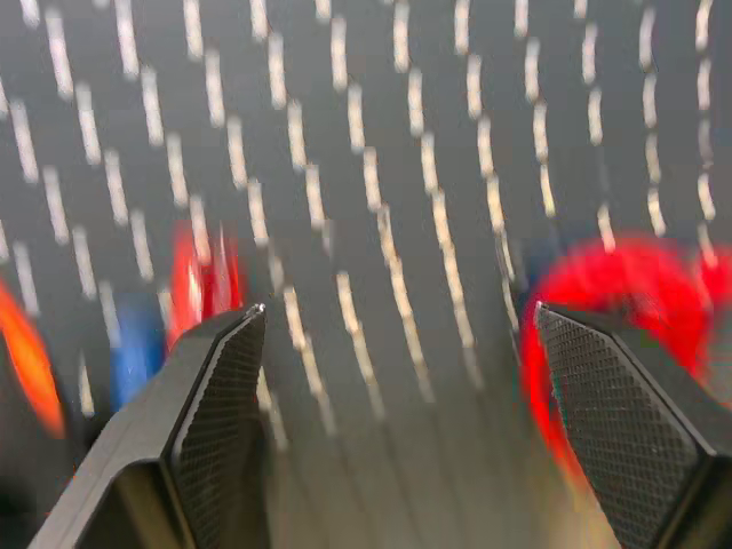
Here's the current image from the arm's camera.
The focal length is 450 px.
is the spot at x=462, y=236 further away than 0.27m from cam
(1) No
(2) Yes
(1) No
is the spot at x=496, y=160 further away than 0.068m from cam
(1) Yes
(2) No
(1) Yes
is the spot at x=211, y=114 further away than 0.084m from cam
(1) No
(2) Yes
(2) Yes
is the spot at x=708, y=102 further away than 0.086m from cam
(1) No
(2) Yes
(2) Yes
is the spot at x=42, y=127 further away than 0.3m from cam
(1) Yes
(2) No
(2) No
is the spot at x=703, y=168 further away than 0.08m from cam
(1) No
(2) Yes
(2) Yes
